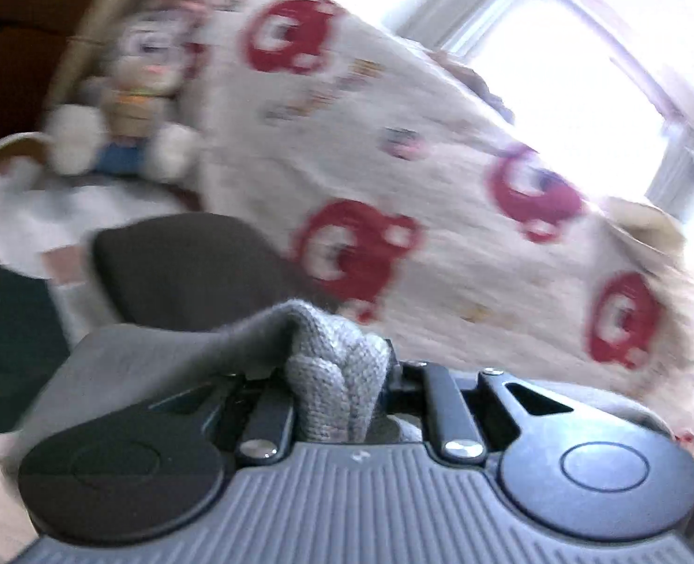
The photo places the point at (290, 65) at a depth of 618 millimetres.
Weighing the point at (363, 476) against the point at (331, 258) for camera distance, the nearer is the point at (363, 476).
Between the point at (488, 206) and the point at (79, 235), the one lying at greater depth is the point at (488, 206).
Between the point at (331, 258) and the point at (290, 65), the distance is 416 millimetres.
